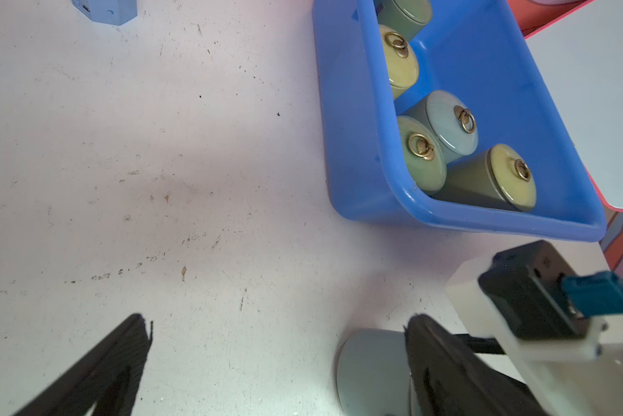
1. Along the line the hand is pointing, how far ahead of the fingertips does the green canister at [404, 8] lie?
Roughly 35.8 centimetres ahead of the tips.
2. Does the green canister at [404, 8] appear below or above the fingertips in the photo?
In the photo, the green canister at [404, 8] is above the fingertips.
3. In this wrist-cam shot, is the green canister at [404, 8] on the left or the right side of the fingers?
Hmm, right.
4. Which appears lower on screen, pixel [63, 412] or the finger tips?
In the image, pixel [63, 412] appears lower than the finger tips.
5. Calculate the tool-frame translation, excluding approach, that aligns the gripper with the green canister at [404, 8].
Go 17.0 centimetres to the right and 10.8 centimetres up.
